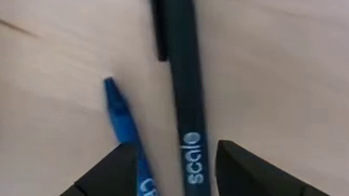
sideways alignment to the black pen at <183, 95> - right: 0.3 centimetres
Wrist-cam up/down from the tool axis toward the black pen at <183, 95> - up
